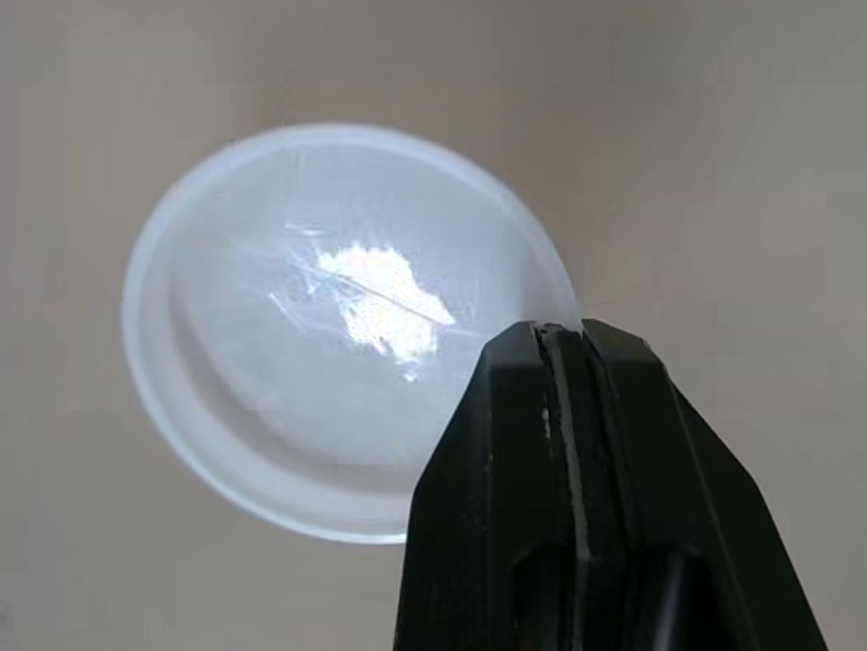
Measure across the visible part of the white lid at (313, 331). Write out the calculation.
True span ≈ 6.6 cm
Edge pixels: (198, 472), (458, 156)
Span in pixels = √((458 − 198)² + (472 − 156)²) = 409 px
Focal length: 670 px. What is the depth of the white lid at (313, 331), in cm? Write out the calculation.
Distance = focal length × true span / span in pixels = 670 × 6.6 / 409 = 10.8 cm
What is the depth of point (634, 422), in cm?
6.6
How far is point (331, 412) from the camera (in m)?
0.113
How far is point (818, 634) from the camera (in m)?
0.054
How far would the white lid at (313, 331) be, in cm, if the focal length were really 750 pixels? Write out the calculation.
Distance = focal length × true span / span in pixels = 750 × 6.6 / 409 = 12.1 cm
